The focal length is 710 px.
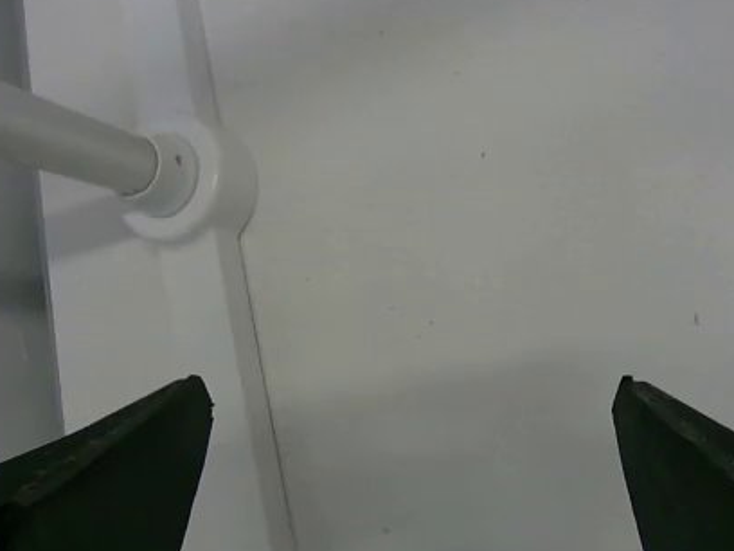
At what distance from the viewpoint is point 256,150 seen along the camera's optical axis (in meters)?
0.329

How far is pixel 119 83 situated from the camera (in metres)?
0.370

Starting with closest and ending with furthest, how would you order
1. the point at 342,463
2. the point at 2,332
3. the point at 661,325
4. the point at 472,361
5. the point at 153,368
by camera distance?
the point at 661,325
the point at 472,361
the point at 342,463
the point at 153,368
the point at 2,332

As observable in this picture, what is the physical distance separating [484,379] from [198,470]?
14.5cm

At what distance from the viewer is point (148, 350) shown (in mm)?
348

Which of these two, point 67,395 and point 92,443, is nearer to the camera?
point 92,443

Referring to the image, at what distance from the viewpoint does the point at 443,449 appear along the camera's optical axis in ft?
0.901

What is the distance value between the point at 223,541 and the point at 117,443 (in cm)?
20.8

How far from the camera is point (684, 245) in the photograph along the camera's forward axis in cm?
23.9

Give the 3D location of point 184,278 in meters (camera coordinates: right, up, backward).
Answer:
(-0.079, -0.002, -0.318)

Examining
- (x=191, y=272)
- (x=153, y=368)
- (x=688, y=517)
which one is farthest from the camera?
(x=153, y=368)

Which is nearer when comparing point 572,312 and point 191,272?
point 572,312

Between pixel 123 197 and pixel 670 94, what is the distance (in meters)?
0.219

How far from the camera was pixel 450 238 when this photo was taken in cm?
28.1

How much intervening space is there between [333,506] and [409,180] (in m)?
0.139

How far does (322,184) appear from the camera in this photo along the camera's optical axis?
0.310 meters

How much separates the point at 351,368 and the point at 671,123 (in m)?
0.157

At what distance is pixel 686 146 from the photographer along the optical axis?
24.2cm

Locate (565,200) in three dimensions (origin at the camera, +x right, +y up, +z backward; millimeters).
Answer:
(75, 28, -261)

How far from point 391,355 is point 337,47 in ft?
0.445

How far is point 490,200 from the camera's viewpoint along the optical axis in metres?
0.275

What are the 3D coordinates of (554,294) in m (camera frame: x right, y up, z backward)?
(0.071, -0.007, -0.259)

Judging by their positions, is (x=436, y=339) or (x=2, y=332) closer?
(x=436, y=339)
